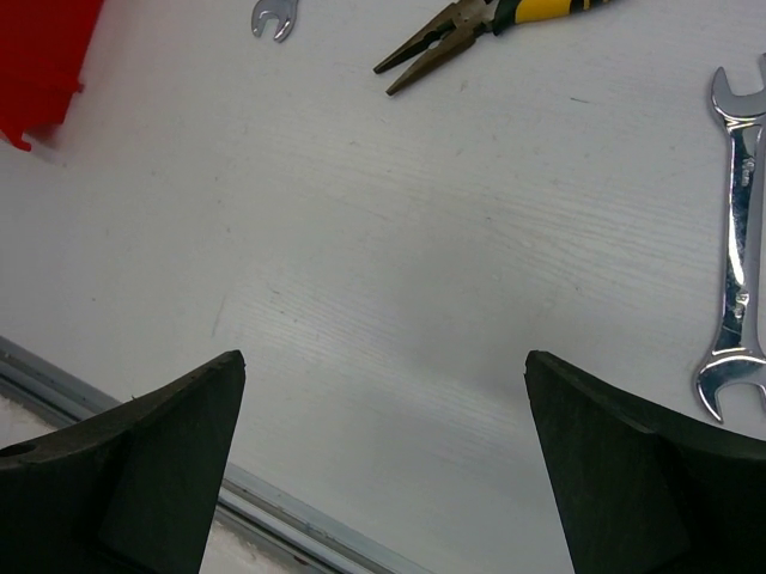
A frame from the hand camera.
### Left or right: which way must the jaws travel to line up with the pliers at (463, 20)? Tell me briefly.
From what I can see, right.

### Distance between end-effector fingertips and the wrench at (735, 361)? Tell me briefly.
approx 7.1 inches

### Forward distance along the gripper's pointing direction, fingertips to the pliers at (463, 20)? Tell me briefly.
I'd say 7.7 inches.

